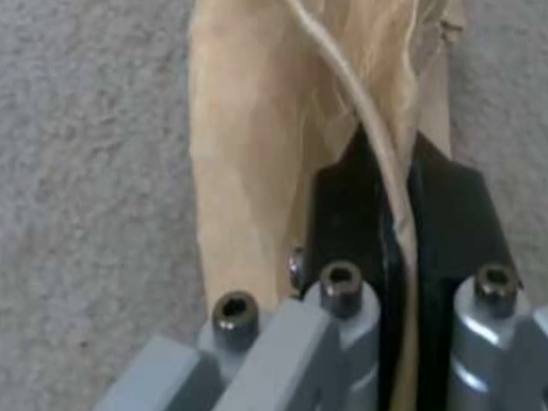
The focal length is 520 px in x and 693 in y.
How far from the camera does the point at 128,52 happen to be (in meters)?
0.174

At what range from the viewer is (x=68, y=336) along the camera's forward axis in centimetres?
14.4

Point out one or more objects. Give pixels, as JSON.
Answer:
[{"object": "crumpled brown paper bag", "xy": [321, 20]}]

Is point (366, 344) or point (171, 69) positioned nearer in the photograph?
point (366, 344)

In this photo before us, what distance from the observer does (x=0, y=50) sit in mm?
178

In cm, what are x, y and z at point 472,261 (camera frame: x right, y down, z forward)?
(3.8, 0.8, 9.5)

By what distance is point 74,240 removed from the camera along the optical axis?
153 millimetres

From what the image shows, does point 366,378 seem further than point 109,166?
No

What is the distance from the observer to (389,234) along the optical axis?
0.335ft

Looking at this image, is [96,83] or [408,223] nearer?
[408,223]

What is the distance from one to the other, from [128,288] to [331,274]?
0.073 metres

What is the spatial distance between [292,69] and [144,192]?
5.3 cm

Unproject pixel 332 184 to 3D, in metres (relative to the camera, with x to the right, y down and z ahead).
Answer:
(0.013, -0.003, 0.113)

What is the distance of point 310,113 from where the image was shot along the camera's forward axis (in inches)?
5.28

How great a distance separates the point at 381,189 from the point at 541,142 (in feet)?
0.254

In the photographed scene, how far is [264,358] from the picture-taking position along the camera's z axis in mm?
75

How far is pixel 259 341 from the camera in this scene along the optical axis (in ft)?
0.254
